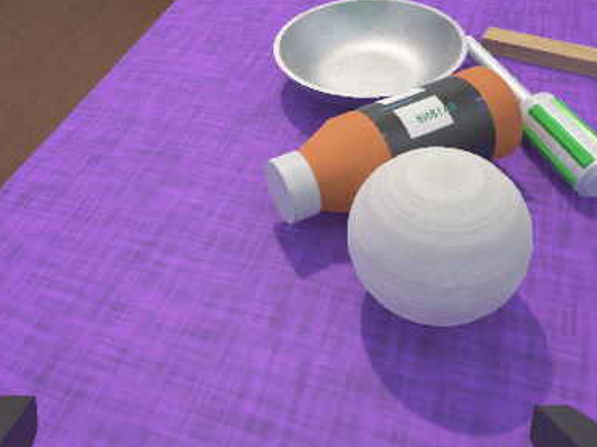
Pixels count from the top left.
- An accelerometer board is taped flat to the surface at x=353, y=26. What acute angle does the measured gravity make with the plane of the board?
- 45 deg
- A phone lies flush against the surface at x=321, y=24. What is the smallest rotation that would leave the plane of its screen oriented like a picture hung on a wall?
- 37 deg
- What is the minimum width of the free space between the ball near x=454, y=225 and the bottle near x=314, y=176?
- 5 millimetres
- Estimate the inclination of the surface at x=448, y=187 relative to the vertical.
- 78 deg
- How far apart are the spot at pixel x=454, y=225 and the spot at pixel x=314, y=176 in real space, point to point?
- 76 millimetres
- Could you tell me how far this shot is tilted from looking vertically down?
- 43 deg
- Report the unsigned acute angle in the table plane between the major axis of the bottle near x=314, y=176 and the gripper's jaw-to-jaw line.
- 24 deg
